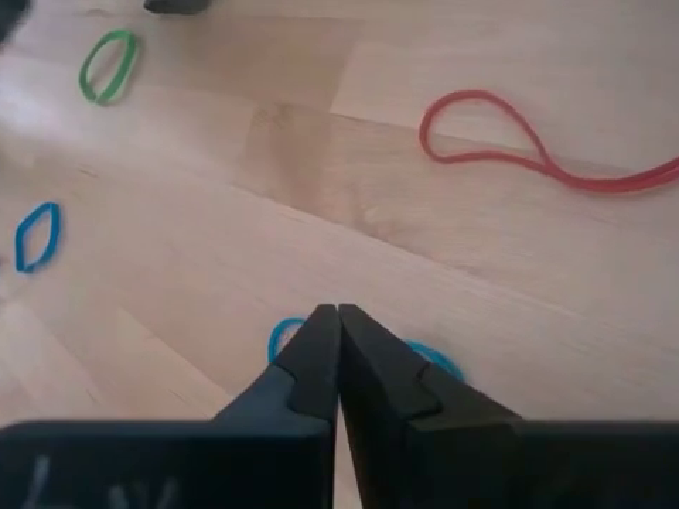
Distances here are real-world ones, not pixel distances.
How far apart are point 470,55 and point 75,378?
290 mm

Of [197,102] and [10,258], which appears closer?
[197,102]

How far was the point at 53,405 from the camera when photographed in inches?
11.37

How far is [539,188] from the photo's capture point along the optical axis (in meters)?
0.16

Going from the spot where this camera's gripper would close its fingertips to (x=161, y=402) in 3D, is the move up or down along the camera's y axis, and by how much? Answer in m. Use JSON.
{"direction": "down", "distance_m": 0.061}

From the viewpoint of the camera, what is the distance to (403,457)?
0.214 ft

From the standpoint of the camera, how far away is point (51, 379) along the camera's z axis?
295 millimetres

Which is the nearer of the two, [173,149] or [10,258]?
[173,149]

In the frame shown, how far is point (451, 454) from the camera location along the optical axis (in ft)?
0.18

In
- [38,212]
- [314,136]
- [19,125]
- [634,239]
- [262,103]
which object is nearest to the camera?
[634,239]

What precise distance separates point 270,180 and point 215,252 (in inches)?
1.92

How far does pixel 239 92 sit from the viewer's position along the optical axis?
9.96 inches

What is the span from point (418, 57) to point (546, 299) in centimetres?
11.3

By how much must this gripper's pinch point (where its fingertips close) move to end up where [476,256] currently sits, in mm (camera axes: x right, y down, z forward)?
(48, -17, 60)

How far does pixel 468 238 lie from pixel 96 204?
259 millimetres

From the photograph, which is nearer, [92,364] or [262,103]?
[262,103]

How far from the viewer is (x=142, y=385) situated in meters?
0.25

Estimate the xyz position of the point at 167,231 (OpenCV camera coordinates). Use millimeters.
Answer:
(-102, -14, 262)

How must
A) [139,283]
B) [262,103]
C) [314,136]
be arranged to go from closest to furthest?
[314,136], [262,103], [139,283]

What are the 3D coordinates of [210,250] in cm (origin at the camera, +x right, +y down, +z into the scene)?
(-7.0, -0.2, 24.0)

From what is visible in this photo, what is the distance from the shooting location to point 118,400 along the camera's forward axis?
0.26 m

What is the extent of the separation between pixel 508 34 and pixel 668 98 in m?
0.06

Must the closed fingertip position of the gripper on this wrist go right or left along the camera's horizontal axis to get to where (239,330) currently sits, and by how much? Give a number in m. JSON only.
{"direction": "left", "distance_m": 0.049}

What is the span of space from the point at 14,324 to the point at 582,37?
0.40 meters

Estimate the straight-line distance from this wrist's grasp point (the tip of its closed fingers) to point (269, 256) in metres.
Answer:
0.12

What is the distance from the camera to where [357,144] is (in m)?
0.21

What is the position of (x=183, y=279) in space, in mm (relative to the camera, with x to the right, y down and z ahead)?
(-87, 14, 247)
